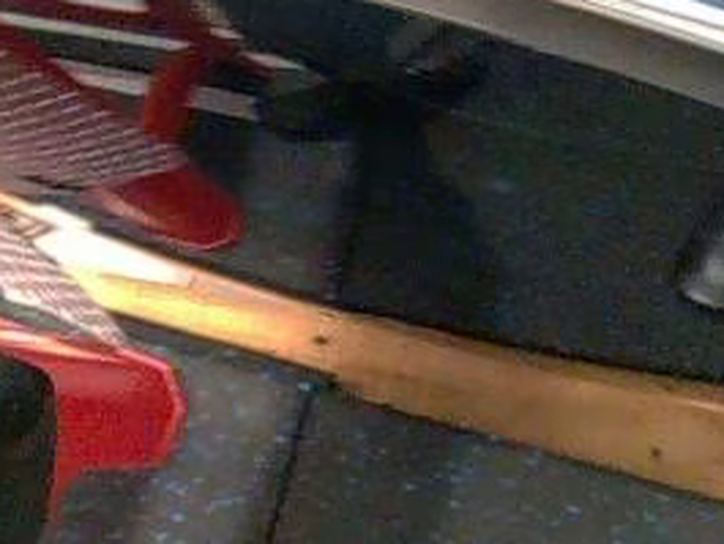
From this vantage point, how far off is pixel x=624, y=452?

65.5 cm

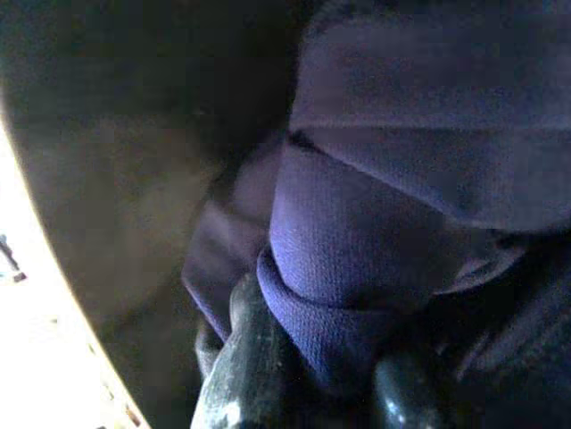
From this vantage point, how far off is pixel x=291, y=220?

6.1 cm

